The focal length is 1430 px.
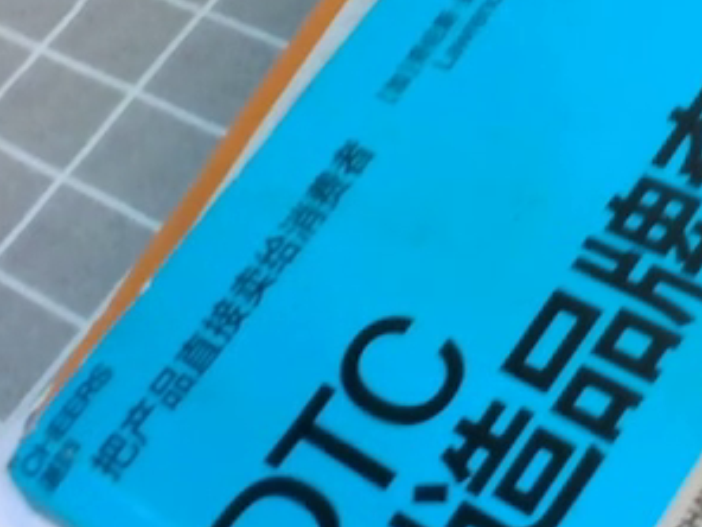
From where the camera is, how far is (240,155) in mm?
322

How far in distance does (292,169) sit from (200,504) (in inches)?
2.74

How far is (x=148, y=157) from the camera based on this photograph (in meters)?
0.474

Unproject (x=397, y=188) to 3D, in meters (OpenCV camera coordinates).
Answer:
(0.009, -0.014, 0.274)

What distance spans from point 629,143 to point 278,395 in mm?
79

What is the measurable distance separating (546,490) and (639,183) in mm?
60

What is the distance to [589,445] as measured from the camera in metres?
0.238

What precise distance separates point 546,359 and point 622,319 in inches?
0.58

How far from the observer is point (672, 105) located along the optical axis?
26.6 cm

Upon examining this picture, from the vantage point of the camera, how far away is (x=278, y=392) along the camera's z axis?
0.259 metres

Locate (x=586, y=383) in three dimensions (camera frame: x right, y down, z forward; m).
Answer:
(0.040, 0.020, 0.243)

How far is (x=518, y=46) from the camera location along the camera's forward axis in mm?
283

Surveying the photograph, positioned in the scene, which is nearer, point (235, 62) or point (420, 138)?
point (420, 138)

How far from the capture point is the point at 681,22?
0.901ft

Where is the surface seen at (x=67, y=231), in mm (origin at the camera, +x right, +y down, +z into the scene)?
(-92, -10, 468)

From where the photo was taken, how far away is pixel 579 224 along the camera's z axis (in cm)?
25.9

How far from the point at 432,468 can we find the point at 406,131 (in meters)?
0.071

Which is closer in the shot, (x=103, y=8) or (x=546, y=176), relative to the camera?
(x=546, y=176)

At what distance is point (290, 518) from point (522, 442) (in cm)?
4.2

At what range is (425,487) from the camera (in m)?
0.242
